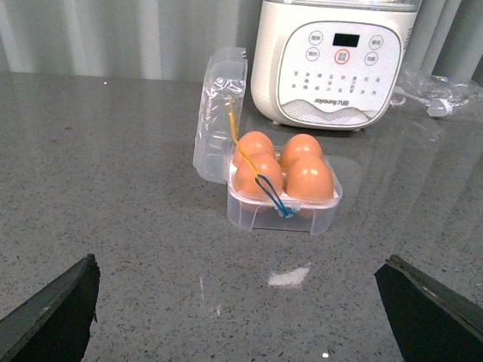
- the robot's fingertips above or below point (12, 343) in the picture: above
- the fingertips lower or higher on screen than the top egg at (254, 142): lower
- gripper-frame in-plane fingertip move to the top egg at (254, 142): right: 0.036 m, then down: 0.049 m
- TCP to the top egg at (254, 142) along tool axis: 0.226 m
